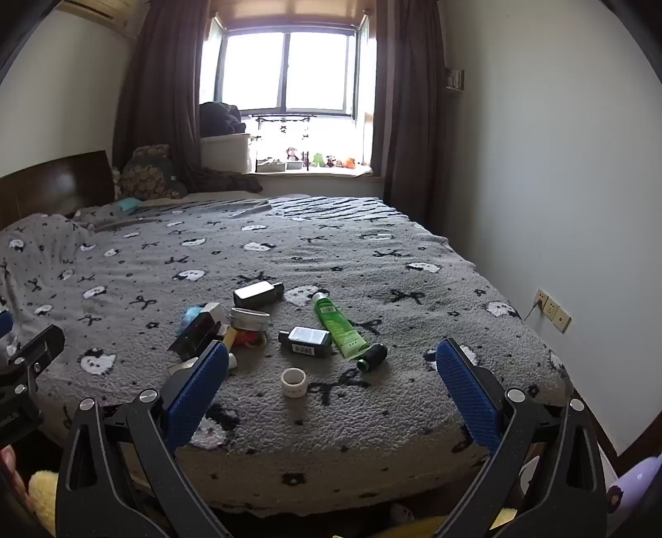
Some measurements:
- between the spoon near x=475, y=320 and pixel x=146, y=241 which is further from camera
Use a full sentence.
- I can't spot any spoon.
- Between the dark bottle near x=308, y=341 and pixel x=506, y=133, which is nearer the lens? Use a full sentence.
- Comparing pixel x=506, y=133 with the dark bottle near x=308, y=341, the nearer to the camera is the dark bottle near x=308, y=341.
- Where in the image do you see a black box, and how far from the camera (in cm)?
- x=257, y=295, 47.8 cm
